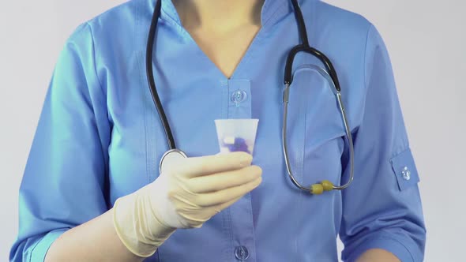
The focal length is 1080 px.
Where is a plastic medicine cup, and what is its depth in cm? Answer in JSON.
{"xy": [236, 135], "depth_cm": 108.2}
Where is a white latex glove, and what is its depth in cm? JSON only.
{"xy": [183, 198], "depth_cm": 109.8}
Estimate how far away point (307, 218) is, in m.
1.248
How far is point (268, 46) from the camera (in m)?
1.279
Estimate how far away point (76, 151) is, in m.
1.244
